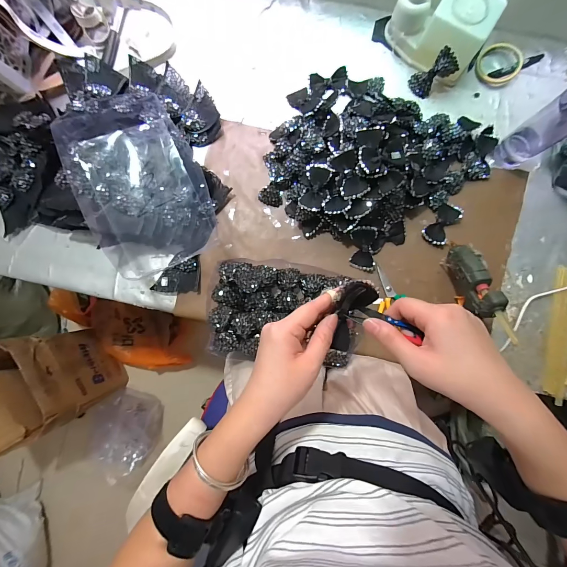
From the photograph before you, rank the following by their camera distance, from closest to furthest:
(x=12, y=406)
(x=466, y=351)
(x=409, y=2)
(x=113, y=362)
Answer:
(x=466, y=351)
(x=409, y=2)
(x=12, y=406)
(x=113, y=362)

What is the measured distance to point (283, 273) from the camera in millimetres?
629

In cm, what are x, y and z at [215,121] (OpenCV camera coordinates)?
(-15.3, -36.8, 66.1)

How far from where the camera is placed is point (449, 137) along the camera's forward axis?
2.050ft

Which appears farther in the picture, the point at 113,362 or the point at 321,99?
the point at 113,362

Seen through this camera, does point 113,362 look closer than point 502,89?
No

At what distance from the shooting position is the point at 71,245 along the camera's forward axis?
67.0 cm

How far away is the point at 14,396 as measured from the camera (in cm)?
106.0

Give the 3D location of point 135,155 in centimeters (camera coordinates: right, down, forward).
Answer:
(-34.8, -30.0, 68.5)

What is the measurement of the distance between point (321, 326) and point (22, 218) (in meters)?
0.77

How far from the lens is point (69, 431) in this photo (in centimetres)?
140.2

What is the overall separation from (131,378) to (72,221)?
3.312 feet

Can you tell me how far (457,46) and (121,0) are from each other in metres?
0.73

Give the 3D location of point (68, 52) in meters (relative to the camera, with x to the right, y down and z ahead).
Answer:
(-0.506, -0.545, 0.687)

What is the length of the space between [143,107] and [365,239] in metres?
0.56

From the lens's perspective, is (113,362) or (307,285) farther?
(113,362)

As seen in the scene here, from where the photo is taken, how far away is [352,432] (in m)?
0.35

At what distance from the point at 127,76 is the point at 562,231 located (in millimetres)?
1049

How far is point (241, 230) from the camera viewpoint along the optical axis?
0.66m

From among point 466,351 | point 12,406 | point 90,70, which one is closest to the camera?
point 466,351

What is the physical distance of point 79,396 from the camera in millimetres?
1067

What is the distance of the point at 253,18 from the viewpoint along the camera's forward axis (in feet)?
2.25

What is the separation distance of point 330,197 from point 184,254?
33.8 centimetres
